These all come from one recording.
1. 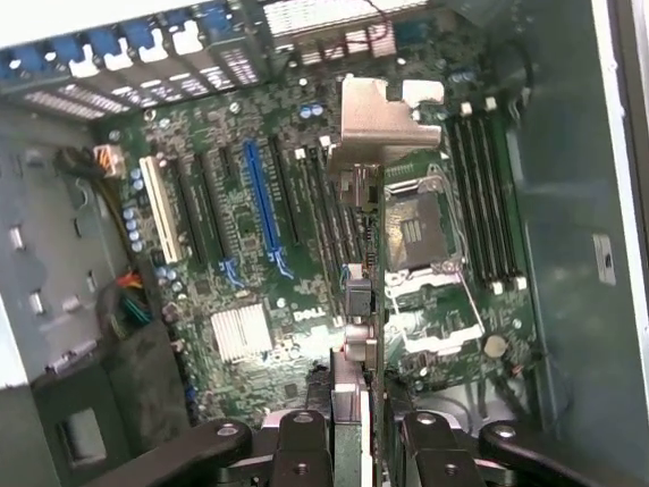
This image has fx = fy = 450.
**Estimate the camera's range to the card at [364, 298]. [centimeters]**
Approximately 14.0 centimeters.

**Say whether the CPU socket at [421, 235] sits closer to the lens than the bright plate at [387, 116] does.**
no

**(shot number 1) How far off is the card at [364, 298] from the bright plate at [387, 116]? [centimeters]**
Roughly 5.8 centimeters in a straight line.

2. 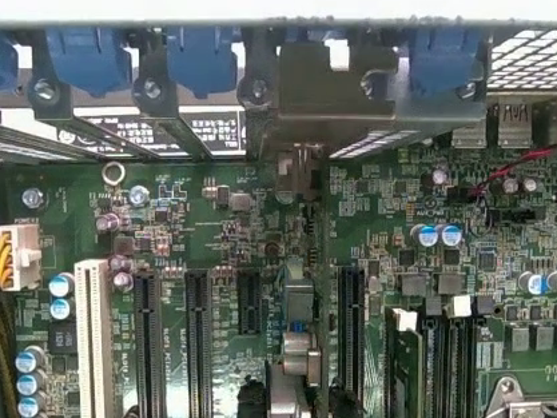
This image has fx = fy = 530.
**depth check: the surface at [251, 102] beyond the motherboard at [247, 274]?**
no

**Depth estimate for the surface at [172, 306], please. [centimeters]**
About 21.0 centimeters.

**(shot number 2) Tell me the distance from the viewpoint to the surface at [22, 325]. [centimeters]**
That's 20.6 centimeters.

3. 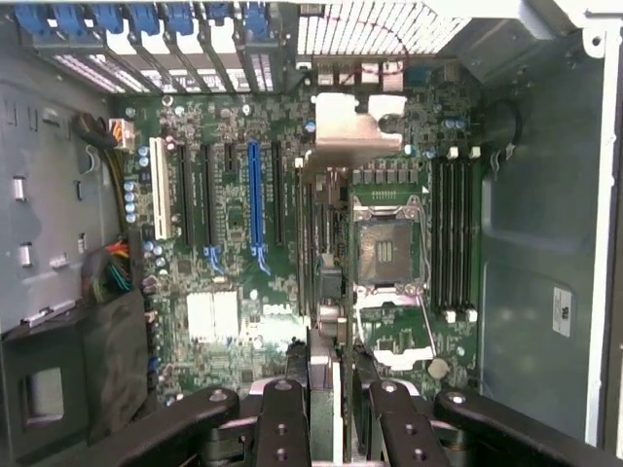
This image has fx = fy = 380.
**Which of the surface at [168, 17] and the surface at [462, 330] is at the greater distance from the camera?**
That's the surface at [462, 330].

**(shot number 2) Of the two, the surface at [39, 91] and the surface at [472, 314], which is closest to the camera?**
The surface at [39, 91] sits closer.

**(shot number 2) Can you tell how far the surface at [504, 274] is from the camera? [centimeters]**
Somewhere near 21.8 centimeters.

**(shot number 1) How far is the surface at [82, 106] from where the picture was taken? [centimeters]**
Maybe 31.3 centimeters.

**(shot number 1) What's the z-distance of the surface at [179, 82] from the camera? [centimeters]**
Close to 31.4 centimeters.

